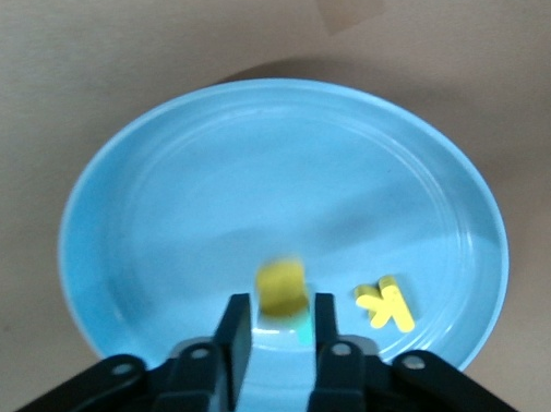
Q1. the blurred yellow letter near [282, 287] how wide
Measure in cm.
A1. 1.7 cm.

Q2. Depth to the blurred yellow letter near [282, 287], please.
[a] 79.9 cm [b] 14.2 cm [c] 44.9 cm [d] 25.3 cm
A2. b

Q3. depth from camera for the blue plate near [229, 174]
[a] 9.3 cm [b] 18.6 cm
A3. b

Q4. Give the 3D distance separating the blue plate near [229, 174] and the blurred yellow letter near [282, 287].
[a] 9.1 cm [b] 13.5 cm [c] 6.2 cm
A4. c

